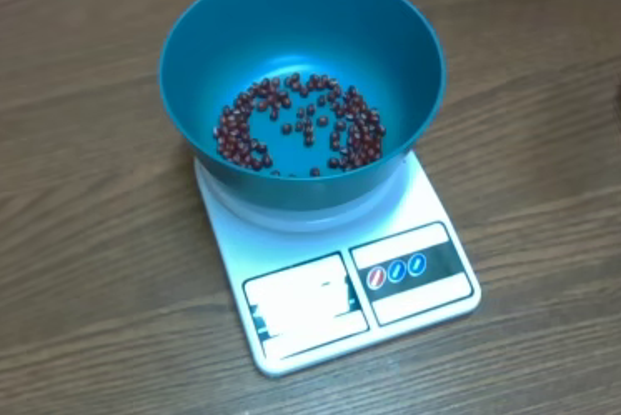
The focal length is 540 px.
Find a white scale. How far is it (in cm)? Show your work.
Position in the image: (350, 272)
Edge pixels: (227, 272), (440, 204)
Span in pixels = √((440 − 227)² + (272 − 204)²) = 224 px
True span ≈ 15.0 cm
Depth = focal length × true span ÷ span in pixels = 540 × 15.0 ÷ 224 = 36.2 cm
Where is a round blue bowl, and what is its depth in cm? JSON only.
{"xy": [272, 27], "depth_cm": 37.3}
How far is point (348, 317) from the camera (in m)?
0.340
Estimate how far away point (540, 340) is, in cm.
35.1
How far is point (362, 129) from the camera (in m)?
0.368
